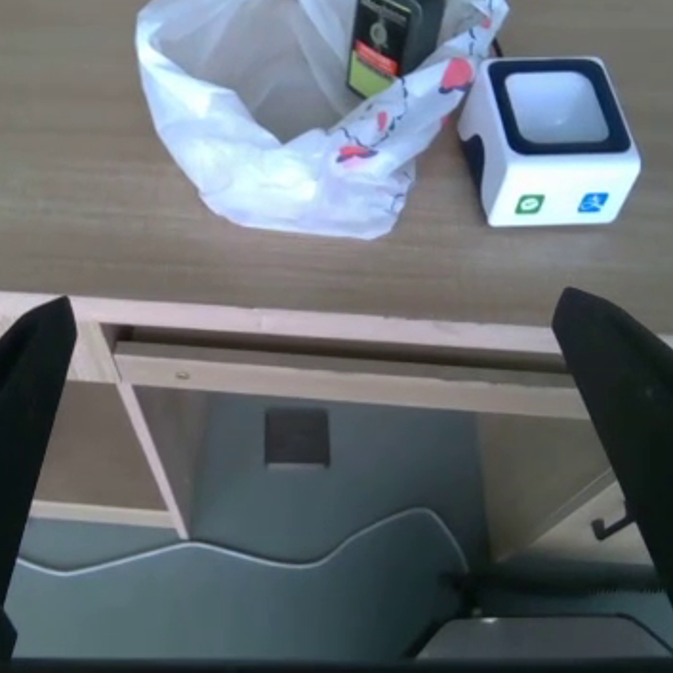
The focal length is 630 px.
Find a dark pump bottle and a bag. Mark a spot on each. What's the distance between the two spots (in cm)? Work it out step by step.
Dark pump bottle: pixel (399, 50), depth ~ 45.9 cm
Bag: pixel (294, 155), depth ~ 37.6 cm
Difference in the image plane ~ 13.2 cm
Depth difference = 45.9 - 37.6 = 8.3 cm
Distance = sqrt(difference in the image plane**2 + depth difference**2) = sqrt(13.2**2 + 8.3**2) = 15.6 cm
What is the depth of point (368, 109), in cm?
41.1
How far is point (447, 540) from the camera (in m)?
1.016
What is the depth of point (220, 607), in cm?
96.8
